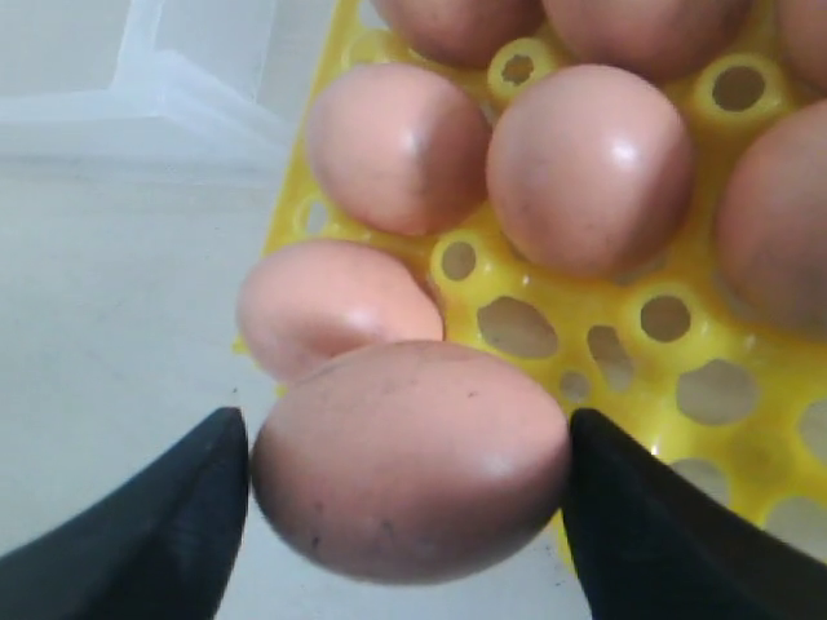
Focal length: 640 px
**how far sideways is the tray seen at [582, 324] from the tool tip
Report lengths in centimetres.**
right by 3.8 centimetres

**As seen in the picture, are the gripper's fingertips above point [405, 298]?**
no

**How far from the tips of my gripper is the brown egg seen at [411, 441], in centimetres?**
approximately 2.6 centimetres

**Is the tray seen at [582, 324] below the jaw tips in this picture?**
no

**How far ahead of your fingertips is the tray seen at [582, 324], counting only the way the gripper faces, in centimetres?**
approximately 2.7 centimetres

